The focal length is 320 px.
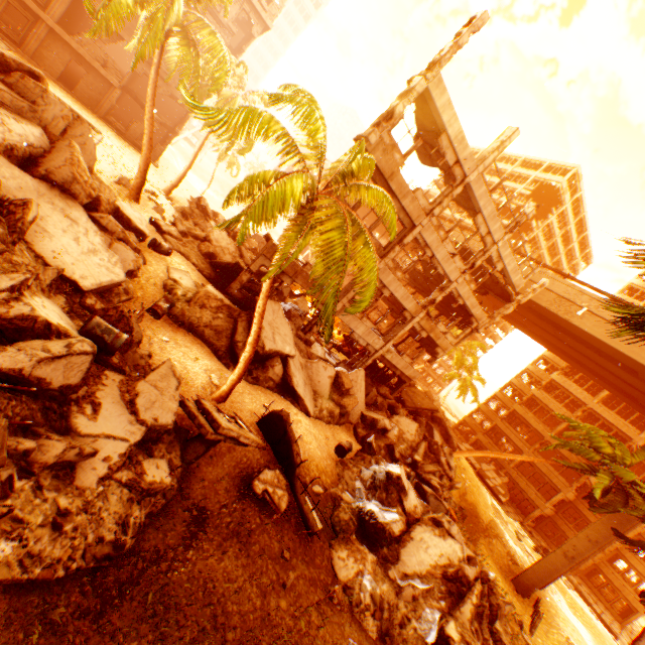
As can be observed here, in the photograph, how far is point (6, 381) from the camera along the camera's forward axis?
5.18m

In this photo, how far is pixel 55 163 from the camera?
931cm

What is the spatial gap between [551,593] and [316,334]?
2870 cm

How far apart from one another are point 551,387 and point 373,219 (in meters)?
39.3

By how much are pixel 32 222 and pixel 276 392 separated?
355 inches

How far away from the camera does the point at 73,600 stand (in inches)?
189

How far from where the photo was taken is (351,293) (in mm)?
16750

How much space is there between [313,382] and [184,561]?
32.5 feet

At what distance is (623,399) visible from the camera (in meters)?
30.9

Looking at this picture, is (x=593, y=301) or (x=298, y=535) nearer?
(x=298, y=535)

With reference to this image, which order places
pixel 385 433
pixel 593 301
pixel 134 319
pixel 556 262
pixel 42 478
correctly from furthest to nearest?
1. pixel 556 262
2. pixel 593 301
3. pixel 385 433
4. pixel 134 319
5. pixel 42 478

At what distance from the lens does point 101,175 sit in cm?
1625

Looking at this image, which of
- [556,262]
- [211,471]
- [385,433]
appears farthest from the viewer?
[556,262]

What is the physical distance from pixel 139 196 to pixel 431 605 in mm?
20603

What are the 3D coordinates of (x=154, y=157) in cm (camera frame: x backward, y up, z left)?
(-2952, 1508, 1536)

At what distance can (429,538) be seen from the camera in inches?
436

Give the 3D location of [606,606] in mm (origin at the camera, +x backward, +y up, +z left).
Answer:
(-35938, -31614, -31614)

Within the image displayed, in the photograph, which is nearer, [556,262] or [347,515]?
[347,515]

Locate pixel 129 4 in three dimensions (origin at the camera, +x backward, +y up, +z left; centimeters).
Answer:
(-1381, 1362, 827)

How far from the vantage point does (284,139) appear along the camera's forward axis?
8.41m

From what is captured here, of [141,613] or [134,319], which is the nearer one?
[141,613]

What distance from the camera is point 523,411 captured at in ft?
135

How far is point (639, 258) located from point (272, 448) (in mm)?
9596
